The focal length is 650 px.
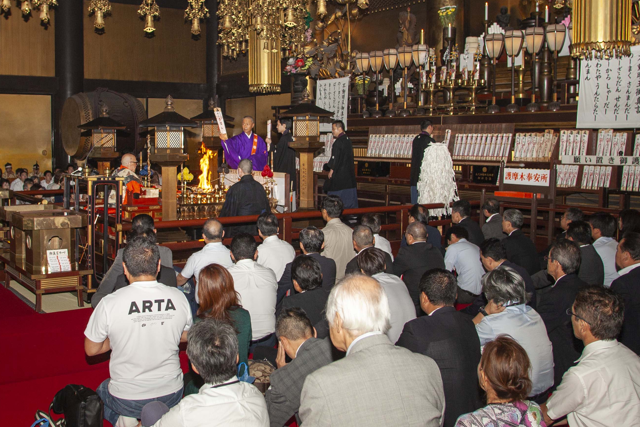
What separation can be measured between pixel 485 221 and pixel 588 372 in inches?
159

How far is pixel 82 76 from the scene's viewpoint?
15.5m

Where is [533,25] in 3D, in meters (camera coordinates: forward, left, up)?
(10.03, -3.12, 2.82)

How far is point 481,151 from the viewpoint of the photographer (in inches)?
414

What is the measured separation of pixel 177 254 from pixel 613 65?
239 inches

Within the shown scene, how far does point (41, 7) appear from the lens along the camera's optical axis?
8012mm

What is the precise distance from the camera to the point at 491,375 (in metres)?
2.27

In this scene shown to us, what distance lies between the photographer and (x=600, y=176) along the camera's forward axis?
29.4 feet

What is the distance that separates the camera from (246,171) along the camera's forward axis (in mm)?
8016

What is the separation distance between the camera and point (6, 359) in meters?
4.56

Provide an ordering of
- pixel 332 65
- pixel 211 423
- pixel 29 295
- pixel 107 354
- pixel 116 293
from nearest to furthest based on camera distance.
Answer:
pixel 211 423 → pixel 116 293 → pixel 107 354 → pixel 29 295 → pixel 332 65

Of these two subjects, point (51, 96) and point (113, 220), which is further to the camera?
point (51, 96)

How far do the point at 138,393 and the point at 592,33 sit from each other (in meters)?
4.42

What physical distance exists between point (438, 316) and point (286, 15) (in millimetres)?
5732

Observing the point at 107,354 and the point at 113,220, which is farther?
the point at 113,220

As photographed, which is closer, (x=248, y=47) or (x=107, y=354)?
(x=107, y=354)

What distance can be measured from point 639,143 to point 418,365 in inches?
300

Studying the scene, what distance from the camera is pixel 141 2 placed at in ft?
55.2

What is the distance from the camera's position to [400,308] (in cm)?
377

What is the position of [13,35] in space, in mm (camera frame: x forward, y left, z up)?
(15299, 7724, 4477)

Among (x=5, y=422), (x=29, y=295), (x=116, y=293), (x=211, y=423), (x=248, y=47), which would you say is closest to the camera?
(x=211, y=423)

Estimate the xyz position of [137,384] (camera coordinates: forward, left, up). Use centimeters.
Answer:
(311, 90, -83)

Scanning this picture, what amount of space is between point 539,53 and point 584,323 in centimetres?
834
